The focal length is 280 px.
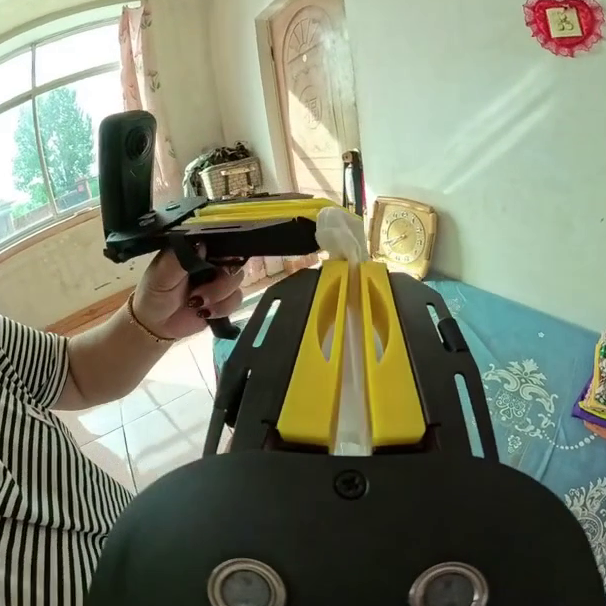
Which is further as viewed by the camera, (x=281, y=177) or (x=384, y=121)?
(x=281, y=177)

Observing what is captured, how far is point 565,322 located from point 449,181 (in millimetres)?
773

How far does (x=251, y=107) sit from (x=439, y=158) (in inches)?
72.76

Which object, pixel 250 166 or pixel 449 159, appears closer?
pixel 449 159

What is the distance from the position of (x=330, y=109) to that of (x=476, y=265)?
1.261 m

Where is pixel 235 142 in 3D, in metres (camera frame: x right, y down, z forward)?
(-0.744, -1.599, 2.525)

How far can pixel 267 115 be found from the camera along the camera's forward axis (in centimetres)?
191.7

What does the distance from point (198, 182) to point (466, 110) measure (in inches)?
86.03

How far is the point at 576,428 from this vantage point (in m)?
0.486

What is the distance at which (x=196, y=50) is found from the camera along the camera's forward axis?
212.4 centimetres

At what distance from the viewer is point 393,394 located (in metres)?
0.067

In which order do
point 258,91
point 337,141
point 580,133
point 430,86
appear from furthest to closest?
point 258,91
point 337,141
point 430,86
point 580,133

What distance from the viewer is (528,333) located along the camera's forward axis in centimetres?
81.2

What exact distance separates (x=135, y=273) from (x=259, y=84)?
2340 millimetres

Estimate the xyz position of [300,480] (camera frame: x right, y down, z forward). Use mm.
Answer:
(-2, 35, 50)

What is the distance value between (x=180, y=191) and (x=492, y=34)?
2.923m

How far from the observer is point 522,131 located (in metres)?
0.642

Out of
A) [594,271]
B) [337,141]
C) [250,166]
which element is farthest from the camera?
[250,166]

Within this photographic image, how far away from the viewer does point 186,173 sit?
2234 mm

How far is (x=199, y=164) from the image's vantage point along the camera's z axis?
219.6cm

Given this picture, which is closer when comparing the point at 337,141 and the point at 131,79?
the point at 337,141

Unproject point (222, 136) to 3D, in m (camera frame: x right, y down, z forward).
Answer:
(-0.963, -1.803, 2.713)

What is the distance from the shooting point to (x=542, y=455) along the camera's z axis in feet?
1.591
